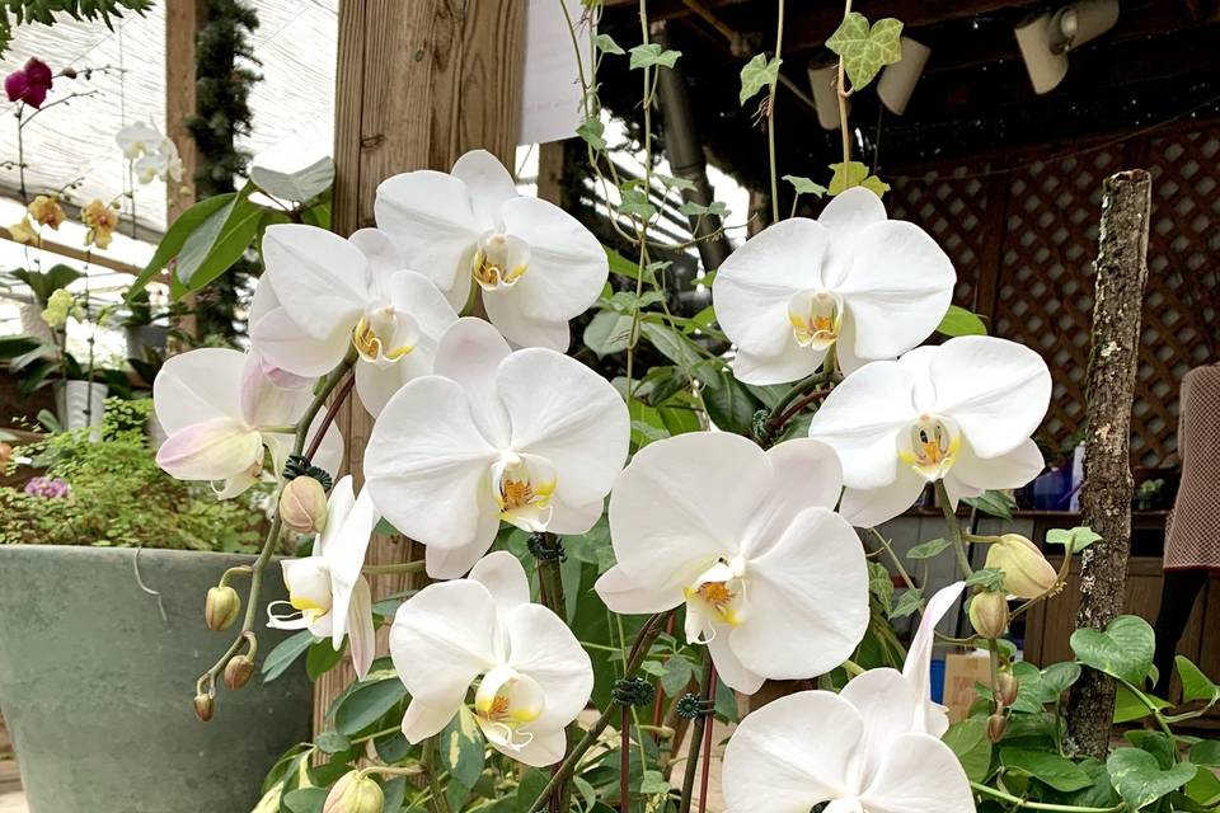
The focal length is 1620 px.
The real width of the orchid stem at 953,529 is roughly 0.2 in.
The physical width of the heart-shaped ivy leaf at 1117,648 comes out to 1.6 in.
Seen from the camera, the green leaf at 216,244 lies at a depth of 40.8 in.
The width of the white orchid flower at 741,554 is 4.1 in.
